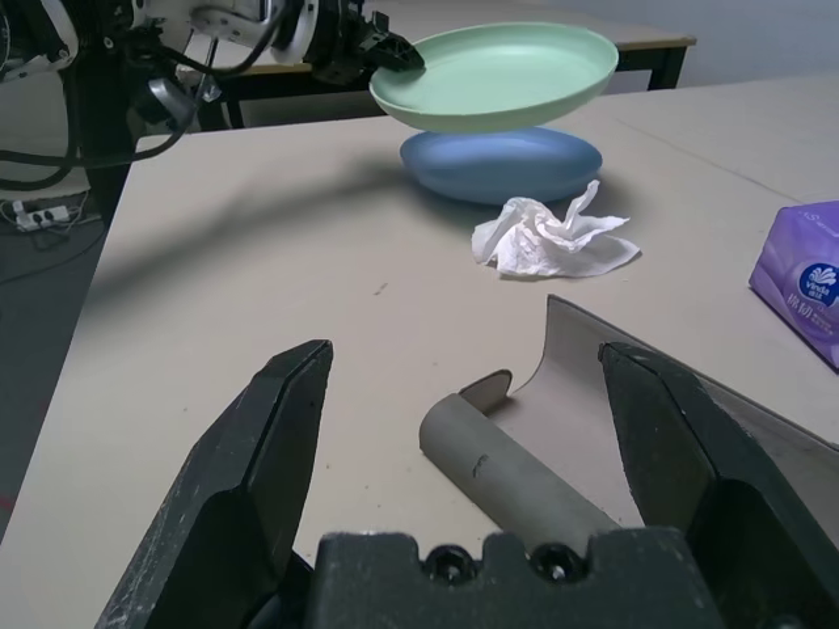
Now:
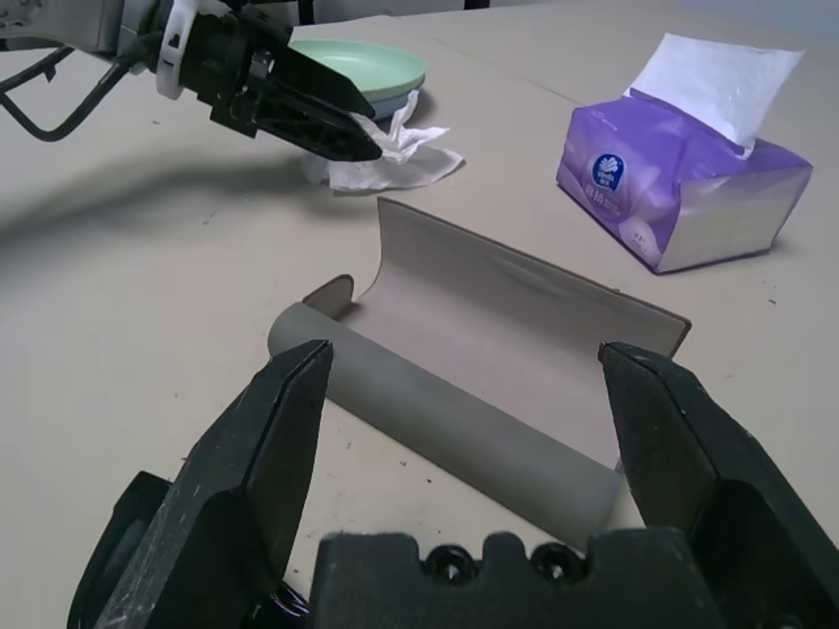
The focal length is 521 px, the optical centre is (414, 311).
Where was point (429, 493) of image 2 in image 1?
out of view
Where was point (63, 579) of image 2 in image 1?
out of view
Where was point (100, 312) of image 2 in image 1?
hidden
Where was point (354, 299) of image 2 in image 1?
[509, 393]
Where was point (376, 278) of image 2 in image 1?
[535, 374]
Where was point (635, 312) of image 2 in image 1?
out of view
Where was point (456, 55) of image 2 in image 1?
[641, 138]
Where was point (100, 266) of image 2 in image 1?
[282, 326]
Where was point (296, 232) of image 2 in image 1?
[459, 313]
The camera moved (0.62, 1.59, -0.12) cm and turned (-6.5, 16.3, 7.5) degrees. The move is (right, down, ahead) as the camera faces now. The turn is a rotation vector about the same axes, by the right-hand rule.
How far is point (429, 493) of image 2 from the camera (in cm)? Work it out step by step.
Same point in image 1: out of view, so can't triangulate
Estimated depth: about 19.5 cm
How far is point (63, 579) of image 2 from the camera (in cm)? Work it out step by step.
Same point in image 1: out of view, so can't triangulate
Estimated depth: about 16.1 cm
